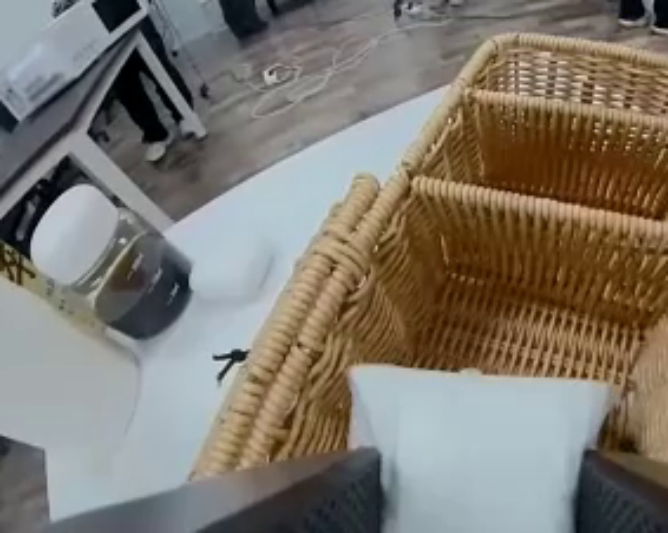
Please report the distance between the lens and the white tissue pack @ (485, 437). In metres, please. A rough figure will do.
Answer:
0.09 metres.
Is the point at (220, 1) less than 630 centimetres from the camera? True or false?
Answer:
True.
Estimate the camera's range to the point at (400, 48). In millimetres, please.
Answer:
2003 millimetres.
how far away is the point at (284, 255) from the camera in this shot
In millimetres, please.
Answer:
275 millimetres.
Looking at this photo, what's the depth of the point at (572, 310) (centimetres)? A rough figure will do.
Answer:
15 centimetres.
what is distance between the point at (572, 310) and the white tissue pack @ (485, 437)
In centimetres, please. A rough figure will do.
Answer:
10 centimetres.
